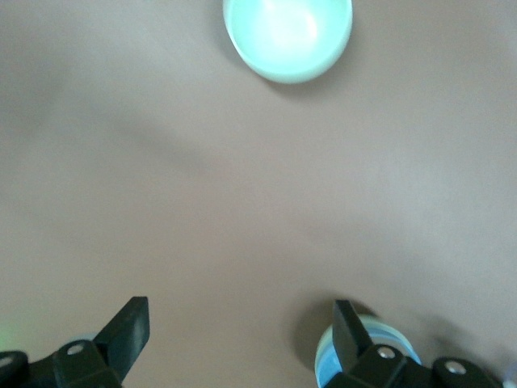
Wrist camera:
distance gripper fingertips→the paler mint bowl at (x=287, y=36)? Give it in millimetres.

About 333 mm.

